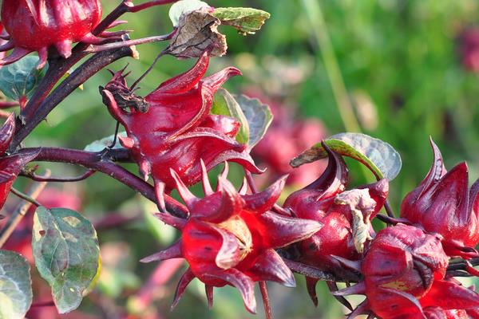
Q1. Depth to the green leaf at column 358, row 152, please. Use centimeters. Use a full sentence.
A1. The distance from the camera to the green leaf at column 358, row 152 is 36.3cm.

Q2. What is the true length of the red fruit pod at column 233, row 238, not its size in pixels, in centimeters? Use a full sentence.
A2. The true length of the red fruit pod at column 233, row 238, not its pixel size, is 4.9cm.

Q3. How wide is the dark red petal at column 284, row 229 where the fingers would close on it, in centimeters? Use a full sentence.
A3. In reality, the dark red petal at column 284, row 229 is 0.9cm wide.

Q4. How wide is the thick branch at column 108, row 170, for grasping purposes, in centimeters? Use a full sentence.
A4. The physical width of the thick branch at column 108, row 170 comes out to 0.5cm.

